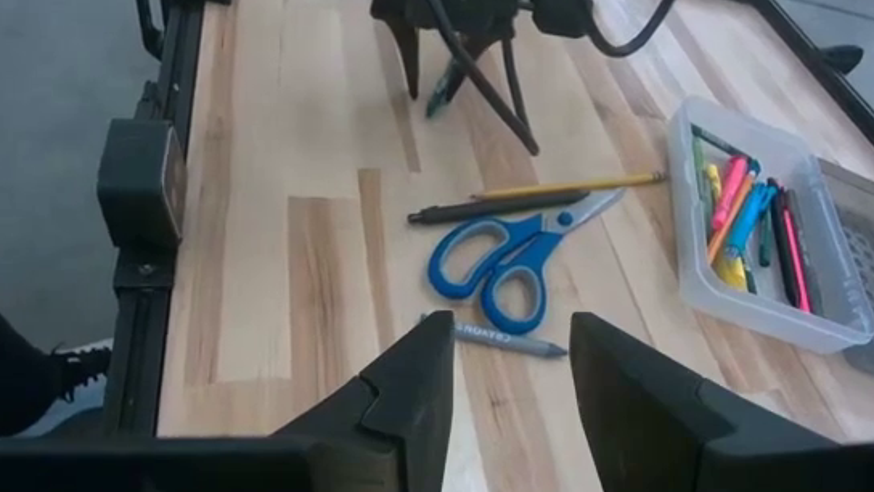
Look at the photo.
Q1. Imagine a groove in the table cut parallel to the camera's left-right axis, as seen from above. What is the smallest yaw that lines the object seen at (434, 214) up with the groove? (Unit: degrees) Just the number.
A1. 21

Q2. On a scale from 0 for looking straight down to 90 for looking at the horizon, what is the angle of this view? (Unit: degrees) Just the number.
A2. 39

